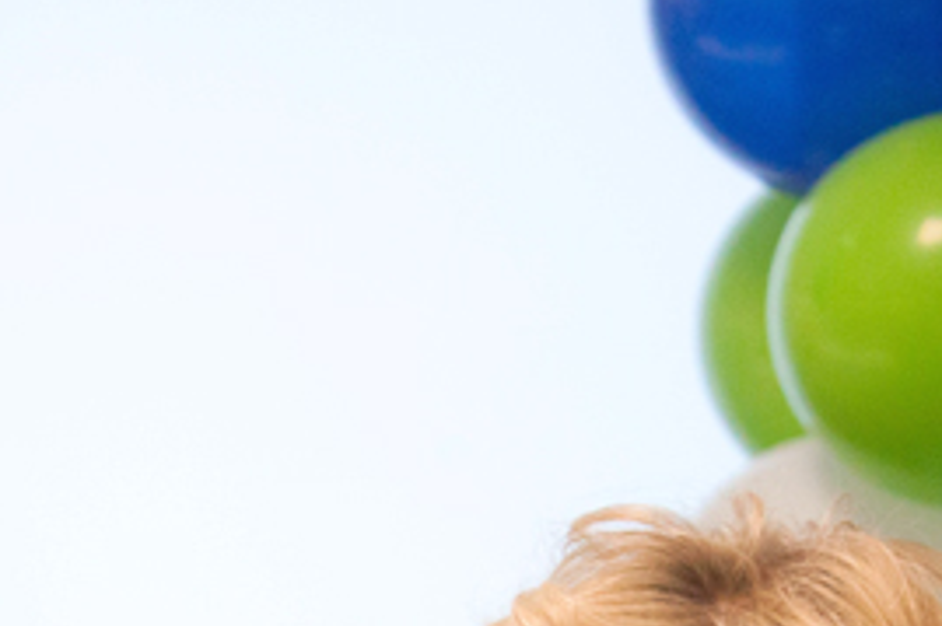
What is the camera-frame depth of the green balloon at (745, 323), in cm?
354.2
